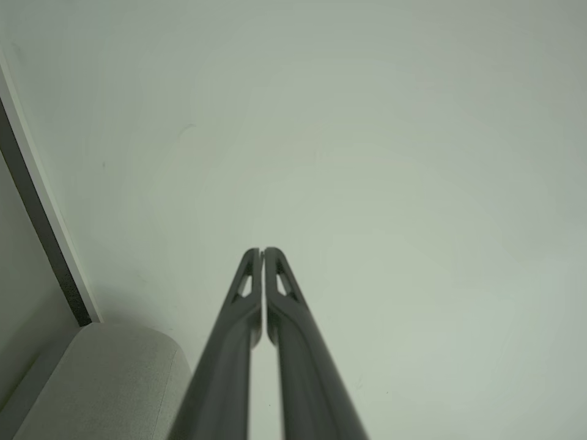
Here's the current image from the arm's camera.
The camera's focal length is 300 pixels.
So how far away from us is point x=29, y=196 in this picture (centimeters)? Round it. 56 cm.
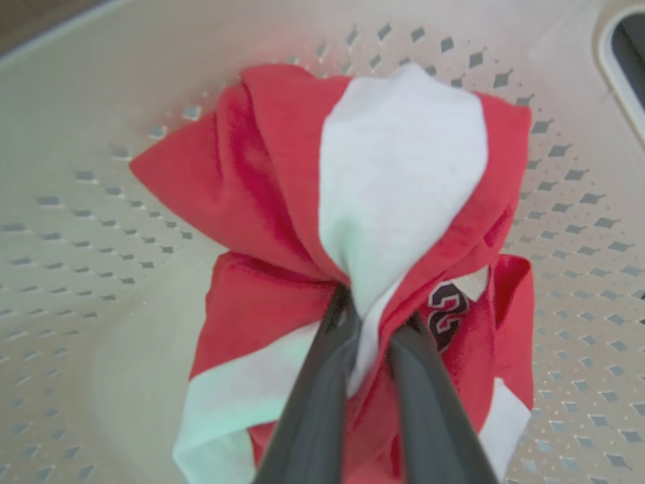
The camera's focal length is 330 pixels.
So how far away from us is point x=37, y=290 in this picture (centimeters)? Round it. 14 cm.
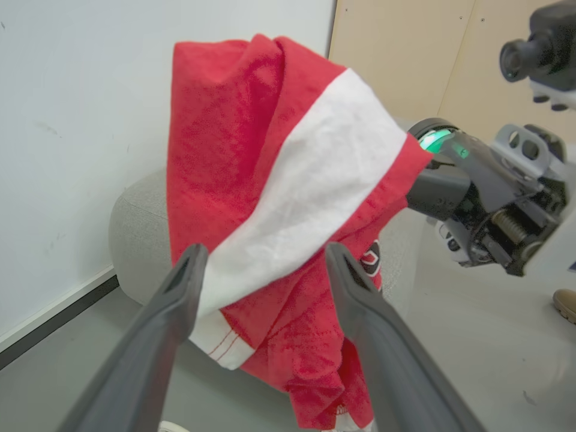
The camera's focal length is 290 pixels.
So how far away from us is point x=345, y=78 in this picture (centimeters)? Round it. 13 cm.
